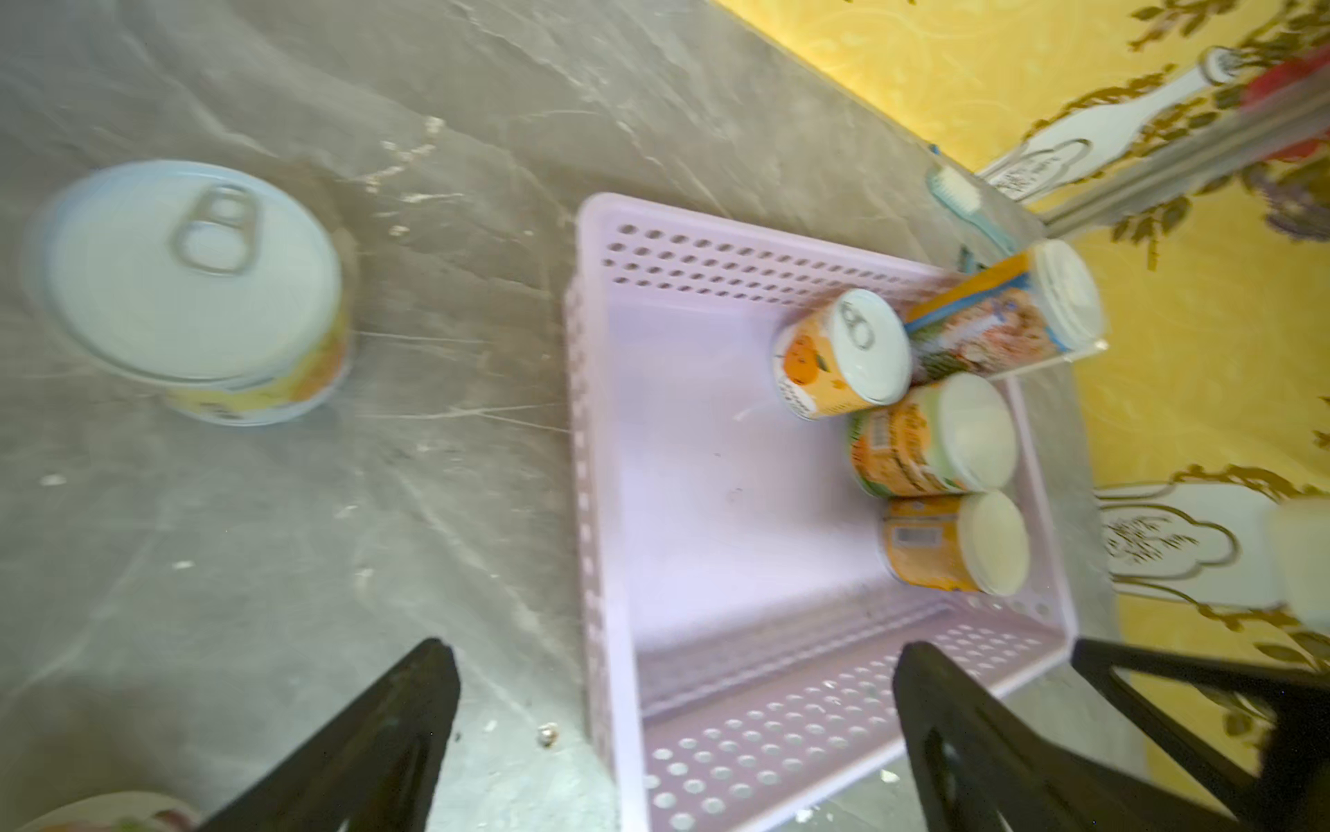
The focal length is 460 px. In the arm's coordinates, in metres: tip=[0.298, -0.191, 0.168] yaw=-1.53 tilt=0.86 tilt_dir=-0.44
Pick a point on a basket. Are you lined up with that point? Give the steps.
Basket: pixel (750, 619)
Spot straight below the gripper: (515, 592)
Error right in the image ≈ 0.145 m
Error up in the image ≈ -0.022 m
Image right, in the arm's axes = (cos(yaw), sin(yaw)) = (cos(-1.53), sin(-1.53)) = (0.041, -0.999)
Image up, in the arm's axes = (-sin(yaw), cos(yaw)) = (0.999, 0.041)
Move = error right × image right + error up × image up = 0.145 × (0.041, -0.999) + (-0.022) × (0.999, 0.041) = (-0.016, -0.146) m
New position = tip + move = (0.298, -0.191) + (-0.016, -0.146) = (0.282, -0.337) m
Distance to move = √((-0.016)² + (-0.146)²) = 0.147 m
Lined up (within 0.02 m)? 0.147 ≥ 0.02, so no
